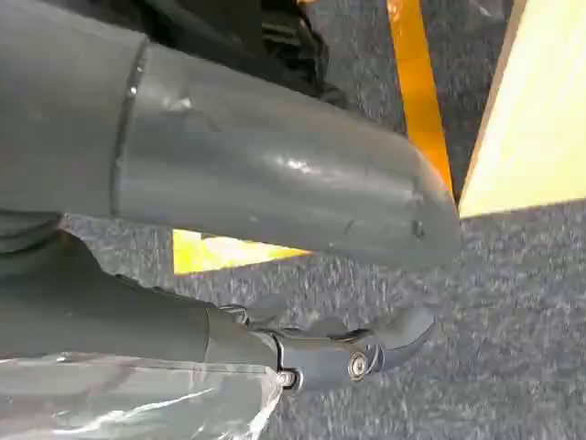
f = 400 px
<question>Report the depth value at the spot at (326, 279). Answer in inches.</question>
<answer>~26.7in</answer>
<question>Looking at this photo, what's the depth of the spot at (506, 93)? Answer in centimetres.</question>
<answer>~28.6cm</answer>
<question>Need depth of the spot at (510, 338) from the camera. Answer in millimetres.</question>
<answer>~573mm</answer>
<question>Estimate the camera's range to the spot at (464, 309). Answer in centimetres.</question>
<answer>~60.2cm</answer>
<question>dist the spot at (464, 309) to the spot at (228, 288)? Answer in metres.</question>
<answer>~0.405m</answer>
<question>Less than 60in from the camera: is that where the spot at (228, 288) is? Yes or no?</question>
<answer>Yes</answer>
